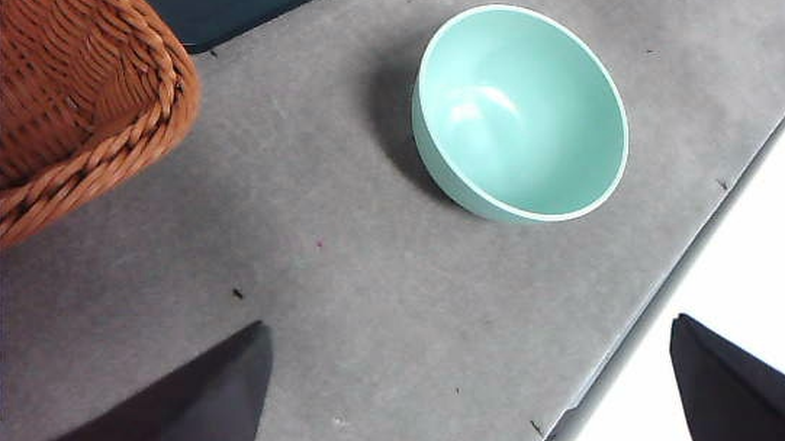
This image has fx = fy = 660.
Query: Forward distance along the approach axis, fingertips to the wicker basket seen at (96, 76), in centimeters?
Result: 16.7 centimeters
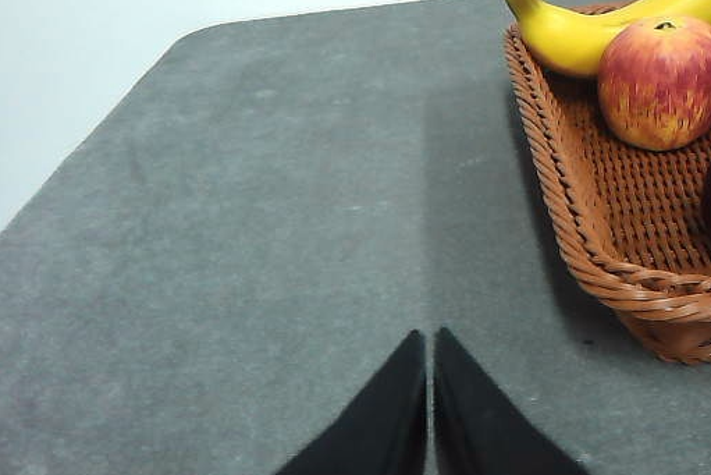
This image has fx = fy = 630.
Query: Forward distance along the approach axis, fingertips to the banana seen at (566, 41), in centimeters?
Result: 28.6 centimeters
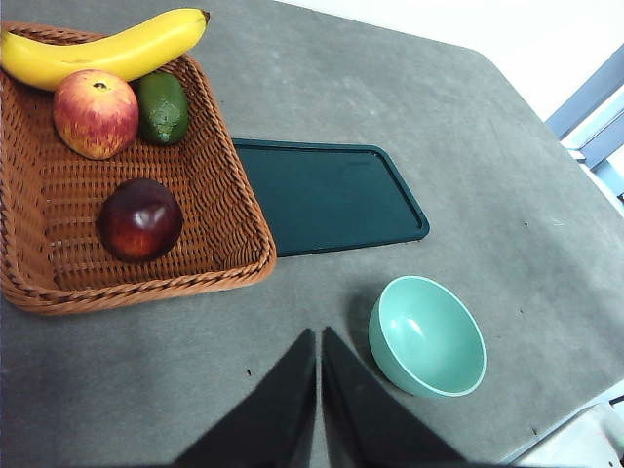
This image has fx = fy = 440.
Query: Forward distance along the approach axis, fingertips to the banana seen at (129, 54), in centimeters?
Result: 34.4 centimeters
